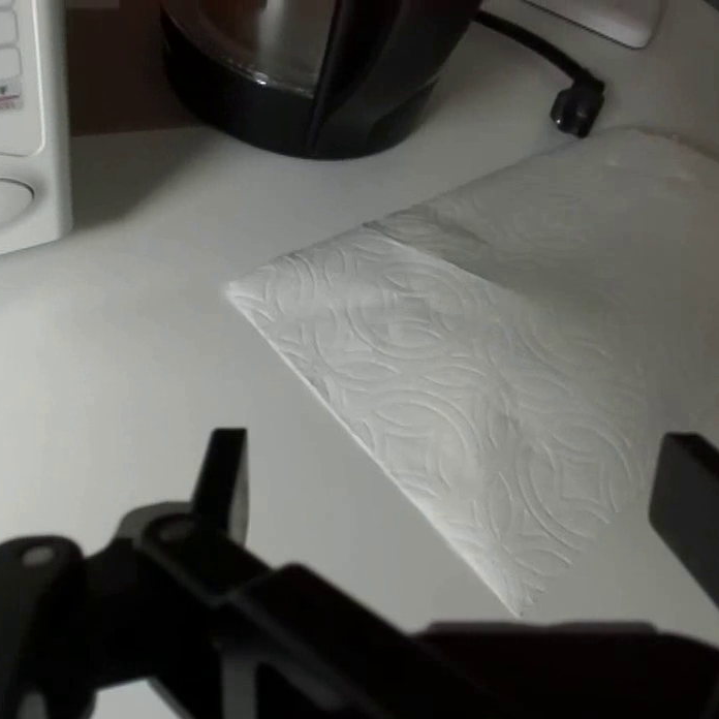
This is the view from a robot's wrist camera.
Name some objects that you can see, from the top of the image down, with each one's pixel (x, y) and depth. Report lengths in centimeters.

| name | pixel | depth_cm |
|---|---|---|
| black electric kettle | [309, 79] | 36.4 |
| brown paper piece | [118, 84] | 40.5 |
| black power plug | [575, 110] | 45.8 |

